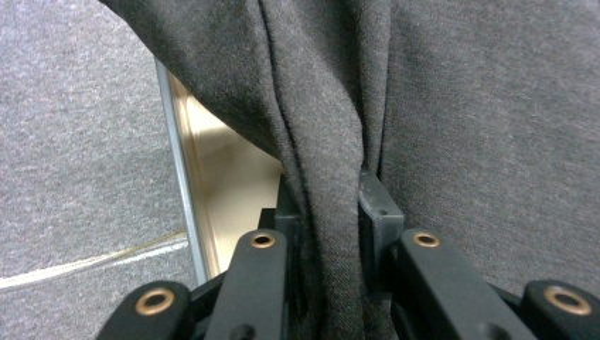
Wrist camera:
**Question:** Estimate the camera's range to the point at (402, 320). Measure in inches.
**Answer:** It's about 2.6in away.

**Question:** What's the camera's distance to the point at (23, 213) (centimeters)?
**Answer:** 70.1cm from the camera.

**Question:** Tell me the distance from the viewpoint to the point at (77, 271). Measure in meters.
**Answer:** About 0.695m from the camera.

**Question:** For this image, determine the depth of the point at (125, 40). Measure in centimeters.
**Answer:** It's 87.0cm away.

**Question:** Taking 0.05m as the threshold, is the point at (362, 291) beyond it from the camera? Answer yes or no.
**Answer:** Yes.

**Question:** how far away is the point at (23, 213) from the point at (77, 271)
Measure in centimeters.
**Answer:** They're about 18.3cm apart.

